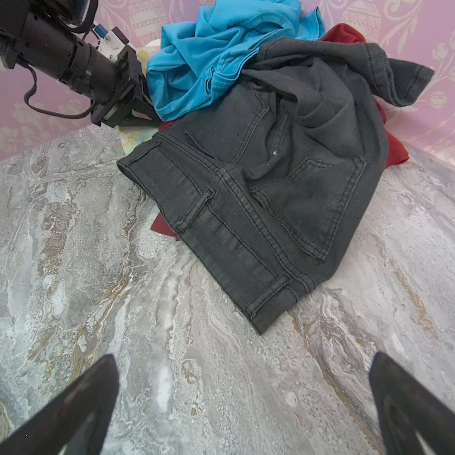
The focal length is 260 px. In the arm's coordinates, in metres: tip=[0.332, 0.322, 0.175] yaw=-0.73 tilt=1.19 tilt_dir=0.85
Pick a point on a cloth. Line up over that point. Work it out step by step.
Cloth: pixel (258, 176)
Going straight down, the gripper lands at: (242, 419)
Gap right in the picture ~ 0.022 m
Gap up in the picture ~ 0.217 m
Picture right, in the arm's axes = (cos(yaw), sin(yaw)) = (cos(-0.73), sin(-0.73)) = (0.745, -0.667)
Picture up, in the arm's axes = (-sin(yaw), cos(yaw)) = (0.667, 0.745)
Move = gap right * picture right + gap up * picture up = 0.022 * (0.745, -0.667) + 0.217 * (0.667, 0.745) = (0.161, 0.147) m
New position = tip + move = (0.332, 0.322) + (0.161, 0.147) = (0.493, 0.469) m
Length of the move = sqrt(0.161**2 + 0.147**2) = 0.218 m
Lined up before the move (within 0.02 m)? 0.218 >= 0.02, so no
